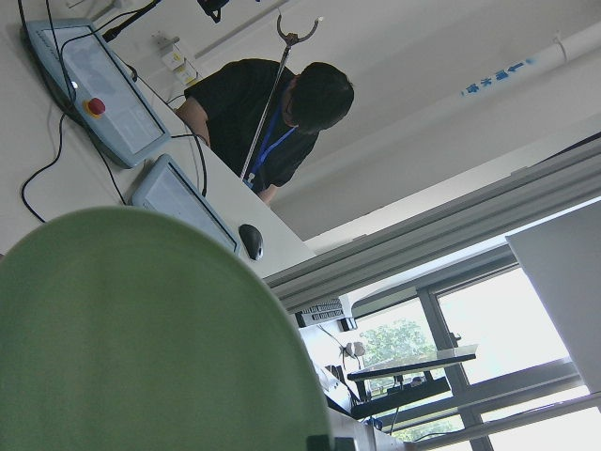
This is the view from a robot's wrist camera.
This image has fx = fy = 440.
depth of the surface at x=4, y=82 I'd estimate 0.678 m.
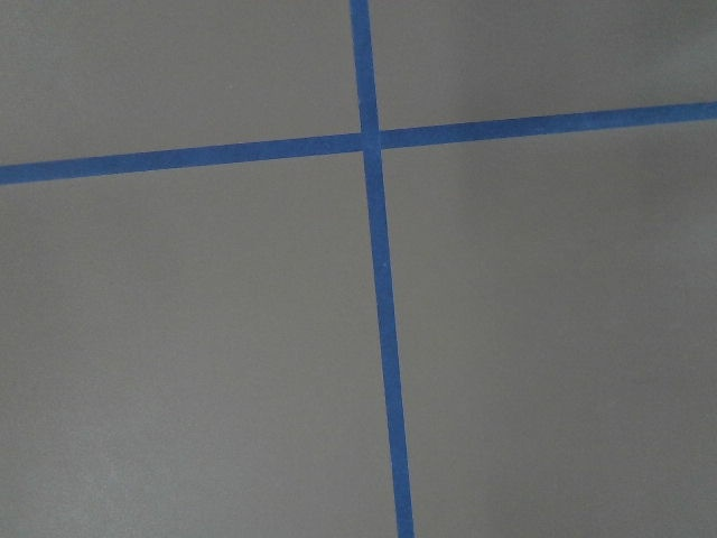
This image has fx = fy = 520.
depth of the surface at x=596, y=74 I'd estimate 0.286 m.
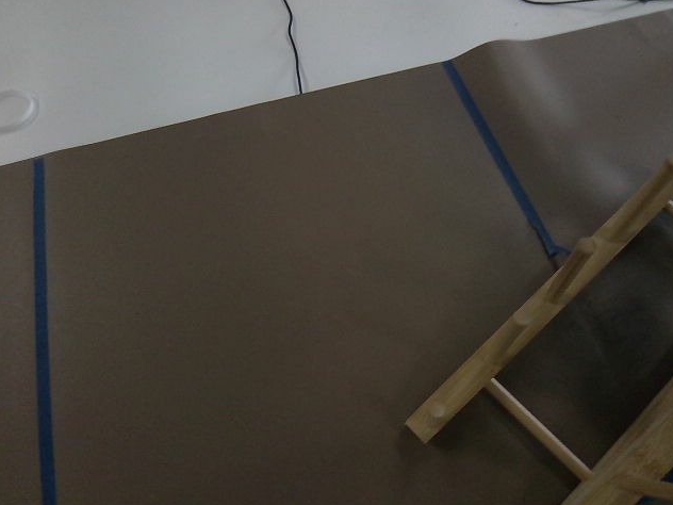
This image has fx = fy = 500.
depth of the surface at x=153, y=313 I'd estimate 0.389 m.
